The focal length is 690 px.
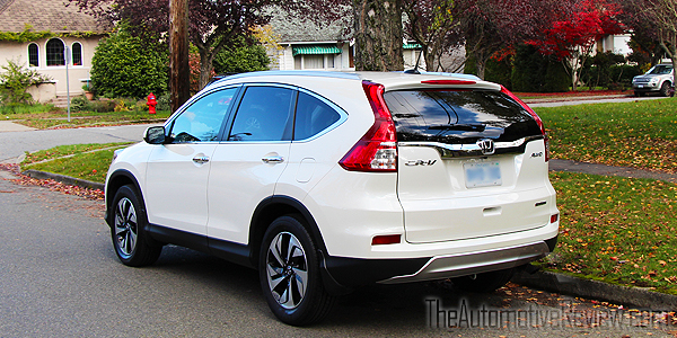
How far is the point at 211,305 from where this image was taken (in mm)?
5473

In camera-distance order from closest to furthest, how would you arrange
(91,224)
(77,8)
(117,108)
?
(91,224)
(117,108)
(77,8)

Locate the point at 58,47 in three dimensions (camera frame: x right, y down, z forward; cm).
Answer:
(-1529, -661, 3756)

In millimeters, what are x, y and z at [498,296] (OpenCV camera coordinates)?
(1318, 1057, 5688)

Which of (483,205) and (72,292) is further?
(72,292)

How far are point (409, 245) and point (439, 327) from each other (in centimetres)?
92

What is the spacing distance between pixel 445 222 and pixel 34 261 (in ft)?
14.7

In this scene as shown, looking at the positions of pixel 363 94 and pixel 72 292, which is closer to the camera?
pixel 363 94

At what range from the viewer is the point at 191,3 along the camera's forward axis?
86.6ft

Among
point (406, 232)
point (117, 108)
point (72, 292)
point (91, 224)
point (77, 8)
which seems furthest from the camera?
point (77, 8)

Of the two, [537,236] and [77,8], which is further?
[77,8]

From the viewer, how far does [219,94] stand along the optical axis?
19.5ft

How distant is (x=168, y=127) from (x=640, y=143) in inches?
403

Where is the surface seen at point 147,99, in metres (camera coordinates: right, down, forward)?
(-9.18, -3.33, 33.06)

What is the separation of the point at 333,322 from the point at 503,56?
38965mm

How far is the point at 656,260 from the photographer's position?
227 inches

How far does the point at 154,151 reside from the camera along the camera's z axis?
252 inches

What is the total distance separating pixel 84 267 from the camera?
6711 millimetres

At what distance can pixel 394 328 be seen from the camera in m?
4.88

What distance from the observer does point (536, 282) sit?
5.87m

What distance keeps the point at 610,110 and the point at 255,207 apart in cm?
1712

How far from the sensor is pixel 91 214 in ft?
32.0

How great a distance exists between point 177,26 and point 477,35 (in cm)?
1827
